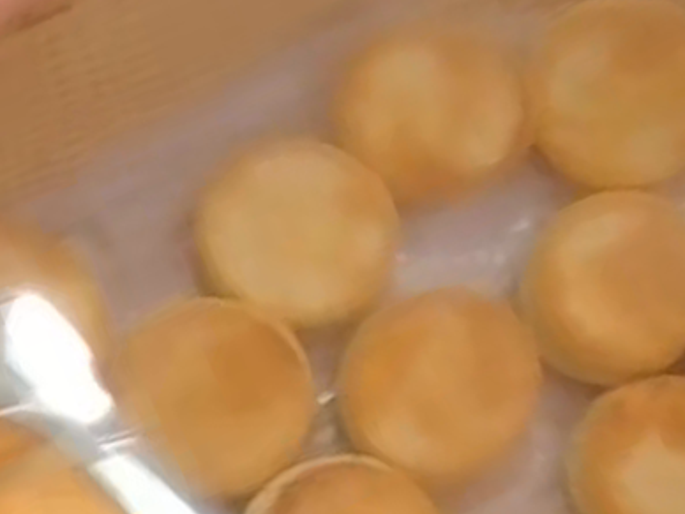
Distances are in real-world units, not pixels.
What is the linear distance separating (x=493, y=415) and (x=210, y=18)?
246mm

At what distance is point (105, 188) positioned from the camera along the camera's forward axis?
65.4cm

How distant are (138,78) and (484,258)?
0.683ft

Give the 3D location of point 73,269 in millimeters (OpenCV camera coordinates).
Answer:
(-129, 6, 619)

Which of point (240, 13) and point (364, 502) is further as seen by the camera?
point (240, 13)

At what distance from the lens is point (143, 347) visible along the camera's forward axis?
0.598 m

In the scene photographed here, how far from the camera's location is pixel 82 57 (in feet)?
1.934

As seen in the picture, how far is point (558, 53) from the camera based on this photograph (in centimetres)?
68.9

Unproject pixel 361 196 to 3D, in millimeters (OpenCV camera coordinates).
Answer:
(10, -31, 663)

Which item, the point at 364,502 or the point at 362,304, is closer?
the point at 364,502

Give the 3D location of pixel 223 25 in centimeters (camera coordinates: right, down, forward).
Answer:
(-6.1, -11.7, 66.0)

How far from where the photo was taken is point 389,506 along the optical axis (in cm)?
60.9

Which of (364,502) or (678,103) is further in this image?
(678,103)

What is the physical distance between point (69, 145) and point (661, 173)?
313mm

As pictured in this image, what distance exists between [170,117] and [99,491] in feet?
0.937

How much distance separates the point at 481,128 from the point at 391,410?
154mm

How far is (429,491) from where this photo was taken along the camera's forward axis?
64.3cm

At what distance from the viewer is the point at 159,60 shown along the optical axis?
2.082 feet

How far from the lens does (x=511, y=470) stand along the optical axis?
2.165 feet

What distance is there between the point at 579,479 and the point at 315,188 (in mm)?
200

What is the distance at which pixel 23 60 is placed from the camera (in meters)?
0.560
